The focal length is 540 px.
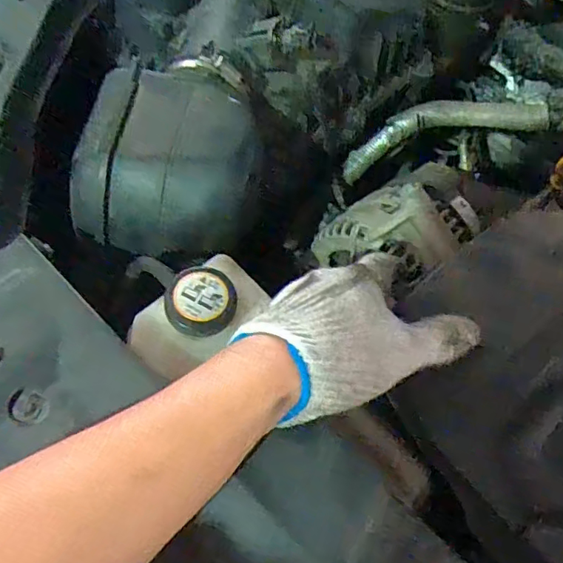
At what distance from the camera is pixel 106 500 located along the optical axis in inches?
9.93

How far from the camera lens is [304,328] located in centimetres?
29.9

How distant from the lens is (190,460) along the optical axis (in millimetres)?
270

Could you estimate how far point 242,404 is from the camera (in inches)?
10.84

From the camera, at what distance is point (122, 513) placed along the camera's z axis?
10.05 inches

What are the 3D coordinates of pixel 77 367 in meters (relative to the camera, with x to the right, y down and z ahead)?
(-0.134, 0.056, 0.356)

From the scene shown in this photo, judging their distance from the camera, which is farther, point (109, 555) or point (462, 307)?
point (462, 307)

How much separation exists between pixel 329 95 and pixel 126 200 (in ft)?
0.781

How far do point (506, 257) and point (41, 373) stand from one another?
0.325 metres

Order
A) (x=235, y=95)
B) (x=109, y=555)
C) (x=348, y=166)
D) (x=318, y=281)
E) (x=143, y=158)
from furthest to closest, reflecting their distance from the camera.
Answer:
(x=348, y=166) → (x=235, y=95) → (x=143, y=158) → (x=318, y=281) → (x=109, y=555)

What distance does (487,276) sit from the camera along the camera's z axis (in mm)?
381

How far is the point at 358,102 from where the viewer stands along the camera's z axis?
57.0 centimetres

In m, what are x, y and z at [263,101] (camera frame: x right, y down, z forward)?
(-0.016, -0.157, 0.477)

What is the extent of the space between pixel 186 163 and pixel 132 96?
63 mm

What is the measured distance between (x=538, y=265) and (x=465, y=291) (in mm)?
58

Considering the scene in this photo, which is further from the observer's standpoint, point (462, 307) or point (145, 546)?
point (462, 307)

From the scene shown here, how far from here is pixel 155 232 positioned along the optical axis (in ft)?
1.383

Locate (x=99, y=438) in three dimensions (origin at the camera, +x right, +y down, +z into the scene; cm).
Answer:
(-9.0, 7.8, 26.9)

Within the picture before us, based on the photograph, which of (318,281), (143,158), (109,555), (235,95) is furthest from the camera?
(235,95)

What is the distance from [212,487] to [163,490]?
1.25 inches

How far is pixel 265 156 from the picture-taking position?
1.640ft

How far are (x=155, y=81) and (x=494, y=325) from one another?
0.996 feet

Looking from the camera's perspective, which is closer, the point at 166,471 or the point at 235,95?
the point at 166,471
